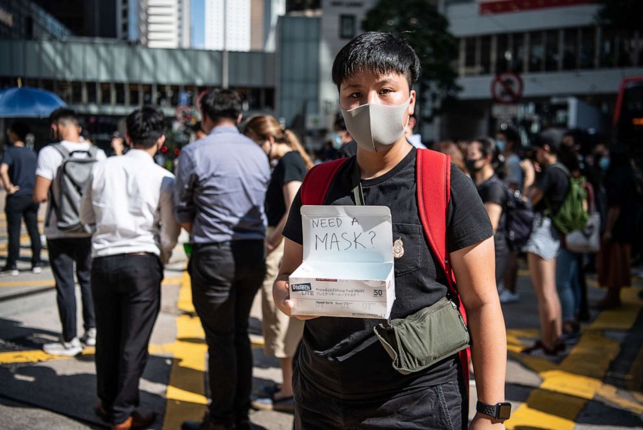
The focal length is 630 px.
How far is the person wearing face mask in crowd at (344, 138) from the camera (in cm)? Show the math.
Endpoints: (338, 113), (348, 157)
Physical span ≈ 30.8 cm
Span in pixels = √((348 - 338)² + (157 - 113)²) = 45 px
Depth = focal length × physical span / span in pixels = 630 × 30.8 / 45 = 431.2 cm
